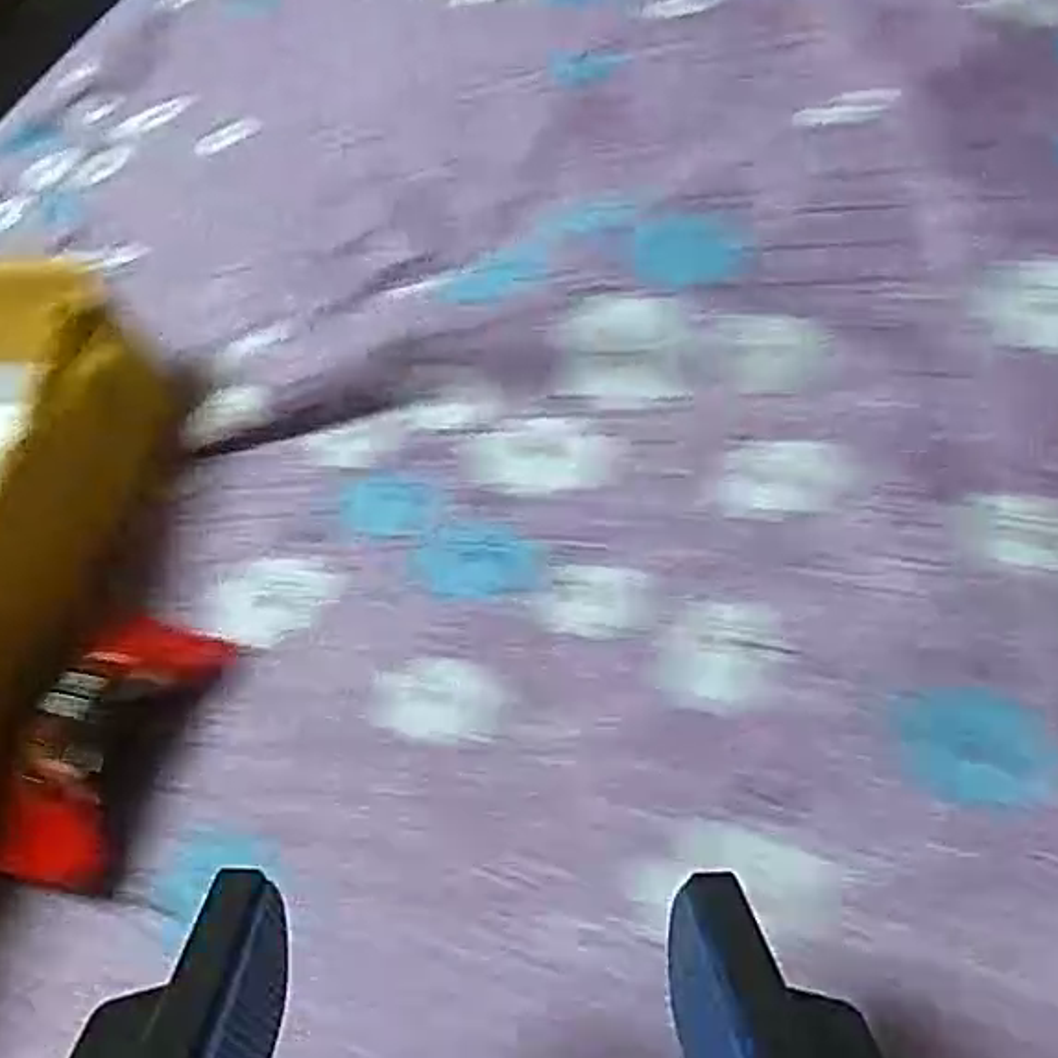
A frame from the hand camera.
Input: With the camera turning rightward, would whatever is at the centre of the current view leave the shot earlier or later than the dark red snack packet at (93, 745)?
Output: later
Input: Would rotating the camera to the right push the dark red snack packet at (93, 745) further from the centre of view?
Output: yes
